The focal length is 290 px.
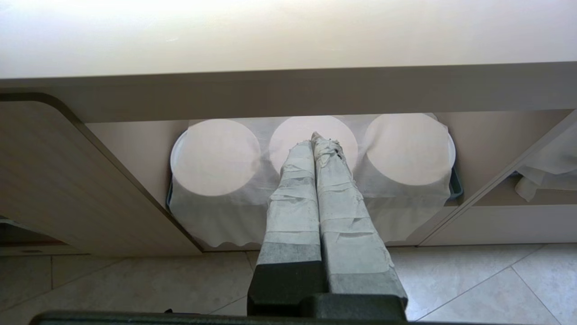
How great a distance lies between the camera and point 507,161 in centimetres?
62.9

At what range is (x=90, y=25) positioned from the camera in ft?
1.369

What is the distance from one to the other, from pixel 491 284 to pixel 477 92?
39.51 inches

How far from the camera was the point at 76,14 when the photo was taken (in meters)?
0.434

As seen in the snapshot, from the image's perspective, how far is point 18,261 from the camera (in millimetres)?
1134

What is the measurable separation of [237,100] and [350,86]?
0.159 meters

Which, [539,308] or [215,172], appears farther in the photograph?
[539,308]

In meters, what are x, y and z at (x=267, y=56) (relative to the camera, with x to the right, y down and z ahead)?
(-0.029, -0.140, 0.376)

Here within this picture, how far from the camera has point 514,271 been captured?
113.2cm

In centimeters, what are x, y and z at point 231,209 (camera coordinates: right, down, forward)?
(-15.9, 12.1, 77.3)

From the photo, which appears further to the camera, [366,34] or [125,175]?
[125,175]

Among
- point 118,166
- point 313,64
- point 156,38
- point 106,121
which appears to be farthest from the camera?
point 118,166

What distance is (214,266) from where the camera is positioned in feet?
3.646

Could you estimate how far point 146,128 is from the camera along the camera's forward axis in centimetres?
67.2

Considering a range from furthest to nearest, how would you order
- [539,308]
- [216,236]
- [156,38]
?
[539,308] → [216,236] → [156,38]

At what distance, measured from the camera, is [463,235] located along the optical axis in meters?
1.031

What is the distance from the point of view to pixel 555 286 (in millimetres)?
1113

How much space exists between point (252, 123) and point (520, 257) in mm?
1213

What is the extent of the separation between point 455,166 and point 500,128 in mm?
170

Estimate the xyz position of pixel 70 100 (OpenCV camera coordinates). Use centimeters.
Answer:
(-31.6, -9.2, 40.8)

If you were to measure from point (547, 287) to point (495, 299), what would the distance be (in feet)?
0.817

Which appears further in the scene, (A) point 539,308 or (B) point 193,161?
(A) point 539,308

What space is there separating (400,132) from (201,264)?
864 mm
